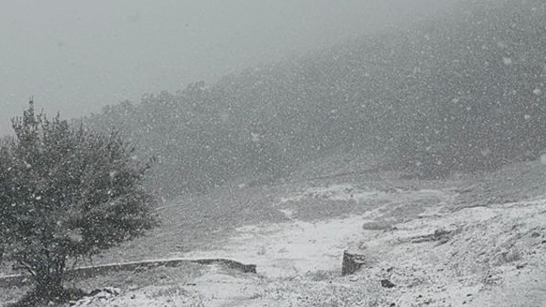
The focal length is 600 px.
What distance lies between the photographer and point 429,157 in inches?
2235

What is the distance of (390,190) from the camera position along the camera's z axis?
46328 millimetres

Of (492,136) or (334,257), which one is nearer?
(334,257)

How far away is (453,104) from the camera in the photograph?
67.3 metres

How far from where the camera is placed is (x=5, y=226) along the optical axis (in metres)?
20.5

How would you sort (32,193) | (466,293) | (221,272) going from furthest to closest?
(221,272) > (32,193) > (466,293)

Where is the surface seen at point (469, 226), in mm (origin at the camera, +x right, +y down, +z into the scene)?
(7364, 2791, 23837)

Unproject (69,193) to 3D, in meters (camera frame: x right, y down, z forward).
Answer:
(-7.47, 1.46, 21.35)

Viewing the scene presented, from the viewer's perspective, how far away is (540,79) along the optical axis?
6587cm

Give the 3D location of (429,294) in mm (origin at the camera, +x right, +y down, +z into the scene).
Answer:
(4054, 3727, 16316)

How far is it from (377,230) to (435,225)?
4.68m

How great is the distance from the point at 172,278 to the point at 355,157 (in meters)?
41.3

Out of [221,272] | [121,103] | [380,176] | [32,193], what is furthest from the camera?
[121,103]

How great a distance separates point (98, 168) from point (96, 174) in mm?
399

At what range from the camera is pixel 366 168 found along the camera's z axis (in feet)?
191

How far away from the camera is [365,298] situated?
56.9ft

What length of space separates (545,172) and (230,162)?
31459mm

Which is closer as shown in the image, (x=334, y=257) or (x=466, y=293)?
(x=466, y=293)

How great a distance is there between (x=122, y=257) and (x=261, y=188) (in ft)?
81.3

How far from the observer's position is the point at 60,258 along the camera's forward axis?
21.3 m

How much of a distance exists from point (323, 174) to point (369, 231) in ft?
82.9

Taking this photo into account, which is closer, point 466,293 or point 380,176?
point 466,293

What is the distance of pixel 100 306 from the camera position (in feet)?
59.5
